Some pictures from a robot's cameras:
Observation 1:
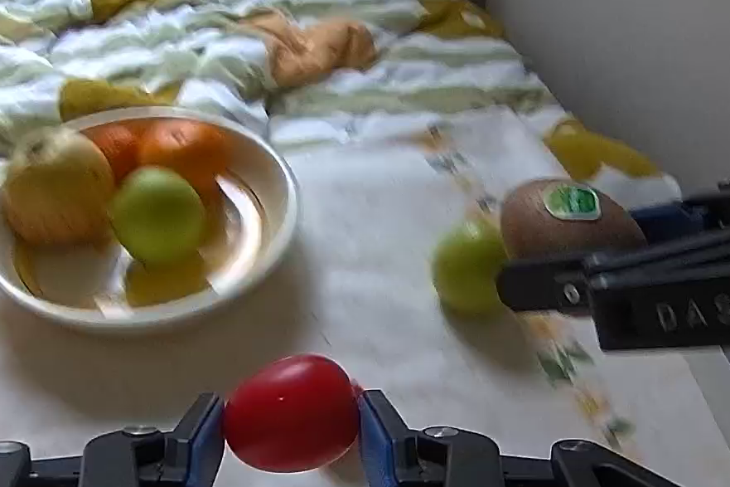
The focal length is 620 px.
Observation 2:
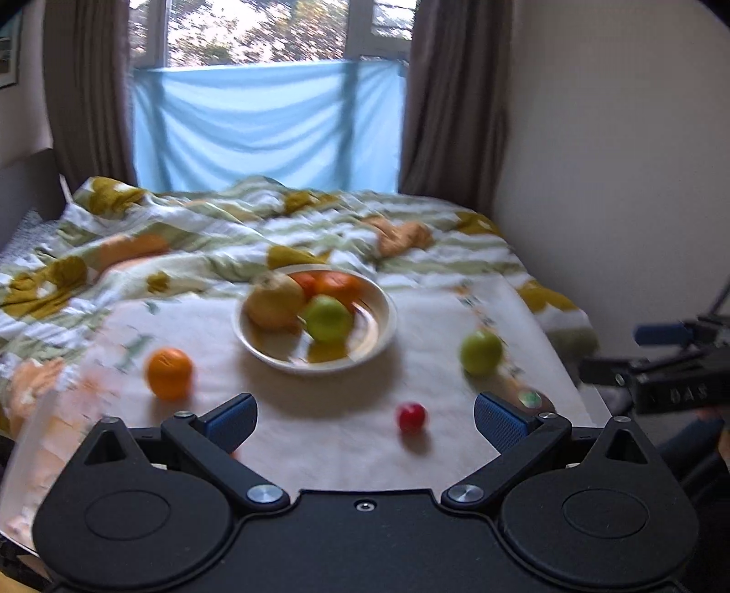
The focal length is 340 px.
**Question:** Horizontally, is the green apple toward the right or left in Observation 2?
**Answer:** right

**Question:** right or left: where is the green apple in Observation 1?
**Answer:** left

